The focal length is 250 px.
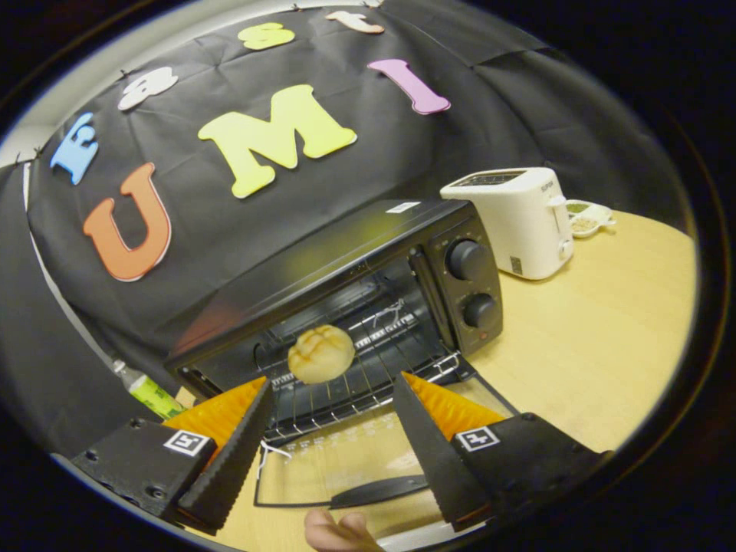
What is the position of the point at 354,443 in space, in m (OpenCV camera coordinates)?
(-0.006, 0.201, 0.208)

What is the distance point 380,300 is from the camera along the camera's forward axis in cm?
37.9

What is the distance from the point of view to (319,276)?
17.9 centimetres

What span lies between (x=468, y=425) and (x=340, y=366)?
15.7cm

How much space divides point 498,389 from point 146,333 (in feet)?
2.579

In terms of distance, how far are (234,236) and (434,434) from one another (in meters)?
0.572

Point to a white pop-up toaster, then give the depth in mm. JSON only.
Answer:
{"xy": [517, 218], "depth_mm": 270}

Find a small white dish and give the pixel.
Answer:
(586, 217)

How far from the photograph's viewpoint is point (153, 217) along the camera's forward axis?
1.454 feet

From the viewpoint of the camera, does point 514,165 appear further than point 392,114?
Yes

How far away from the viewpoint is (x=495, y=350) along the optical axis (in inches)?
10.05

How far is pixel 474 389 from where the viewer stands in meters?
0.219

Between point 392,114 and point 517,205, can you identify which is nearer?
point 517,205

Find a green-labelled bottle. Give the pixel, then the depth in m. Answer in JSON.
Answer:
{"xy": [149, 389], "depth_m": 0.261}

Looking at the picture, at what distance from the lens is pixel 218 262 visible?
507 mm

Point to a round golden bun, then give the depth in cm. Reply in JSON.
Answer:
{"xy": [320, 353], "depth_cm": 21.4}

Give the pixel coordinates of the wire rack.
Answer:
(356, 368)

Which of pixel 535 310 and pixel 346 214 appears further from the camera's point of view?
pixel 346 214

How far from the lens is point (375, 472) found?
0.164m

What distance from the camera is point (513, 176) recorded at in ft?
0.973

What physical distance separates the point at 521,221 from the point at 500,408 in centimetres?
24.3

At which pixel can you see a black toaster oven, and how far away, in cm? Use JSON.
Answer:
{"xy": [372, 253], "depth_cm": 17.7}

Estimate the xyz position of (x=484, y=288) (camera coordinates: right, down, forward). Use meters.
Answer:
(0.108, 0.012, 0.215)
